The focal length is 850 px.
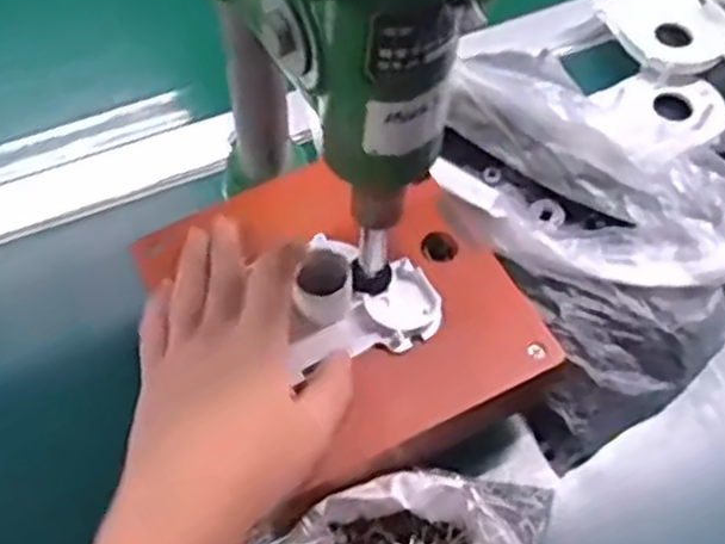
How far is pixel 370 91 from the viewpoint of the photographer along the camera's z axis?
0.874 feet

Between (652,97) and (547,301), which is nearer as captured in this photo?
(547,301)

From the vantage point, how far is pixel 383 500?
1.188 feet

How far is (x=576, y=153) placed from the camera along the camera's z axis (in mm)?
490

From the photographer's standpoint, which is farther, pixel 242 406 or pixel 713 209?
pixel 713 209

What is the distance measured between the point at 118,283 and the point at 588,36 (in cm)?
35.0

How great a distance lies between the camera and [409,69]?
0.261 m

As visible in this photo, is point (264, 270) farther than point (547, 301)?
No

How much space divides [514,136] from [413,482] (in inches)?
8.80

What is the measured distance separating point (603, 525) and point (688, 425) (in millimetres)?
68

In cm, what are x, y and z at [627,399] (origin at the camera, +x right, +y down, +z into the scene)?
(12.7, 6.2, 42.5)

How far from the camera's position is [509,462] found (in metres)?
0.454

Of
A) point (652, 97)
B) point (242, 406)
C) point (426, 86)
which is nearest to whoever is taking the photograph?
point (426, 86)

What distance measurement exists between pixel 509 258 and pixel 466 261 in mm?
46

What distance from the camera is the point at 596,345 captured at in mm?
427

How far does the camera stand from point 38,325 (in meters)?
0.448

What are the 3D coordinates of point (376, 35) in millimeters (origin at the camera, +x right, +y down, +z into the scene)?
(3, -68, 248)

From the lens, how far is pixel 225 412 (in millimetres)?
321

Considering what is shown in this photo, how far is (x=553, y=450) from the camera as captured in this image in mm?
425

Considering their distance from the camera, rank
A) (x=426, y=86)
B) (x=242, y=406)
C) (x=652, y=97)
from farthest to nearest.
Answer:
(x=652, y=97)
(x=242, y=406)
(x=426, y=86)

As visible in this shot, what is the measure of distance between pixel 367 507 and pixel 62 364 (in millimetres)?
188

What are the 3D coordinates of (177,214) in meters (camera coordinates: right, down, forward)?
(-0.107, -0.033, 0.482)

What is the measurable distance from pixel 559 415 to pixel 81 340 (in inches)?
9.84
